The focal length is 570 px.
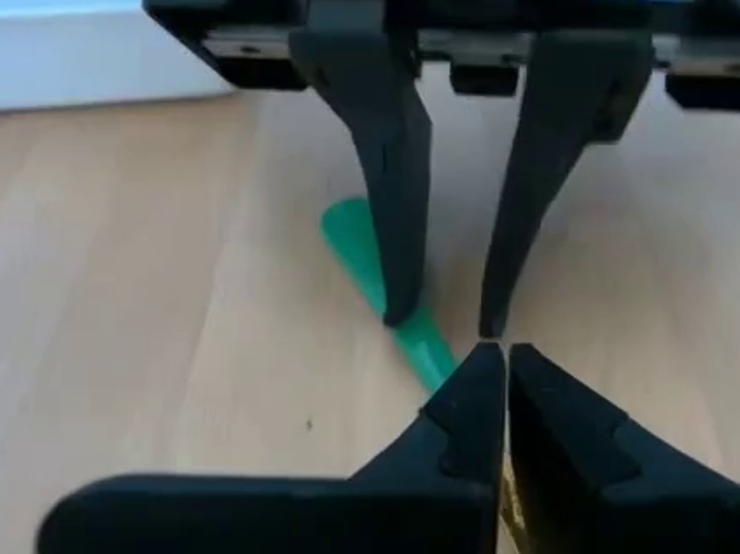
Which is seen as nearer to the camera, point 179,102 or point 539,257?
point 539,257

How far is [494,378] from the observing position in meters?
0.085

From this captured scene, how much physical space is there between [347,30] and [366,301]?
0.259ft

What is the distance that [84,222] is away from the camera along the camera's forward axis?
0.217 metres

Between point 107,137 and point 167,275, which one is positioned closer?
point 167,275

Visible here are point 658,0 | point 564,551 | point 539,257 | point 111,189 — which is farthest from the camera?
point 111,189

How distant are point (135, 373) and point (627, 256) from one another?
0.511 feet

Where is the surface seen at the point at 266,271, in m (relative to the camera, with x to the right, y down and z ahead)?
(-0.033, -0.002, 0.192)

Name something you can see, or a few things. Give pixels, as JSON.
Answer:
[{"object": "handle", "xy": [371, 273]}]

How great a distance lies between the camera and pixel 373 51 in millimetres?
140

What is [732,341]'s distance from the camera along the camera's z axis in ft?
0.500

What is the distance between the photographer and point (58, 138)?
0.828ft

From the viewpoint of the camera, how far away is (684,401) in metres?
0.144

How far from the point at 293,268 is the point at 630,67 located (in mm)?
117

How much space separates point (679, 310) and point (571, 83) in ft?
0.257

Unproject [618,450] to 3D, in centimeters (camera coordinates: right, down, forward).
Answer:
(2.8, 2.0, 6.1)

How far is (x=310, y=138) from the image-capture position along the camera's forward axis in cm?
23.2

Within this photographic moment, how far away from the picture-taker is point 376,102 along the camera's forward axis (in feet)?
0.476
